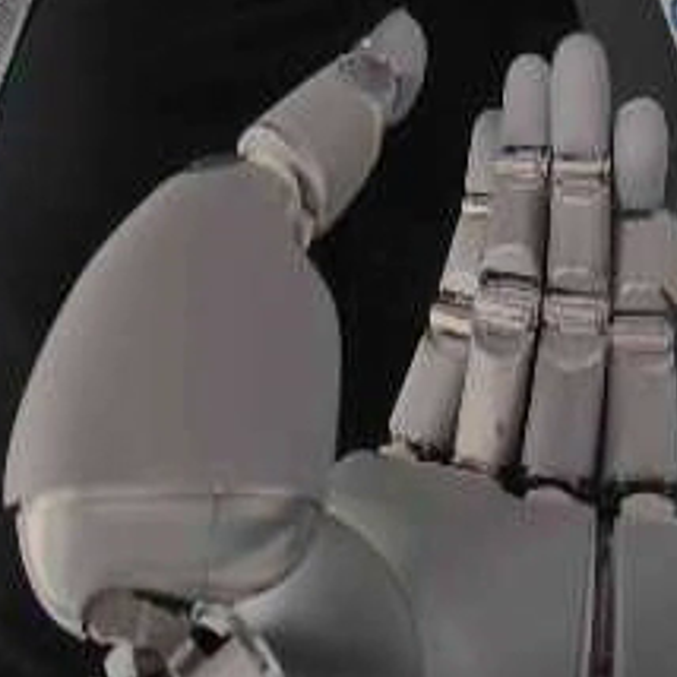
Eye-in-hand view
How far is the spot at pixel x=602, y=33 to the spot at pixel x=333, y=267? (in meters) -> 0.502 metres
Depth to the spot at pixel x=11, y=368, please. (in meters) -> 0.957 metres
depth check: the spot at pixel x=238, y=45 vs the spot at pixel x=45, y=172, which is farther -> the spot at pixel x=45, y=172
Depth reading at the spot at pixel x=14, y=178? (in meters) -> 1.071 metres
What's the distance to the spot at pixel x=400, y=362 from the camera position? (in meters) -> 0.659 metres
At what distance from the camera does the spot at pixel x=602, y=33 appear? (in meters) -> 0.274 metres
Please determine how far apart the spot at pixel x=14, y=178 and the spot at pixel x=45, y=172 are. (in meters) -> 0.181 metres
